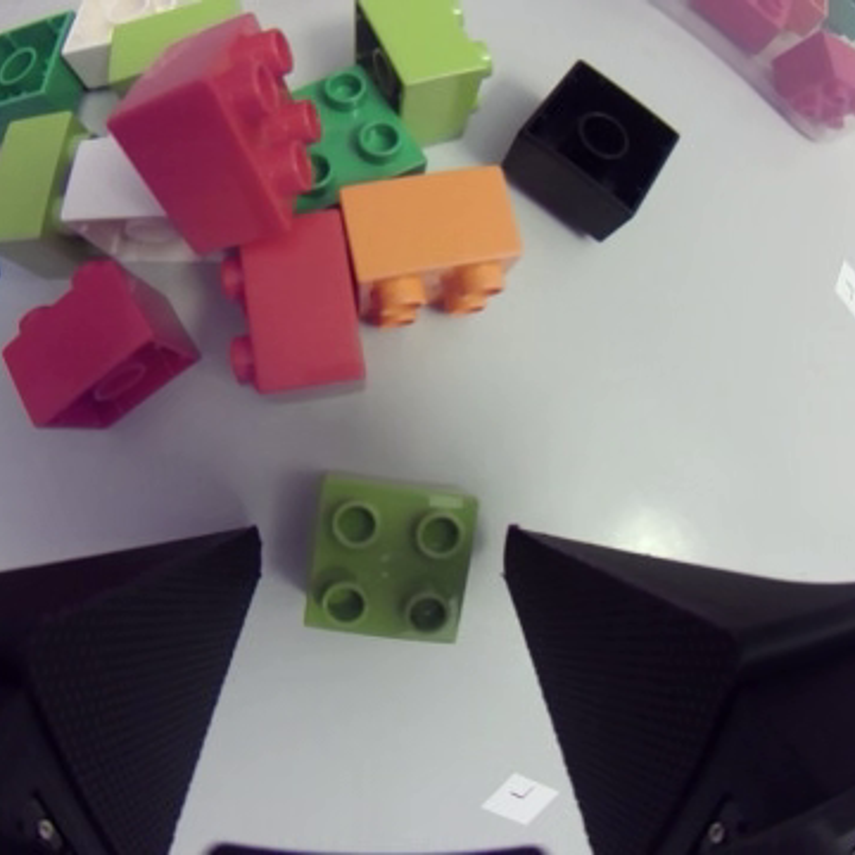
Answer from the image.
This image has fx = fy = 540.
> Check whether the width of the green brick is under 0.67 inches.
No.
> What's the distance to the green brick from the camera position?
4.0 inches.
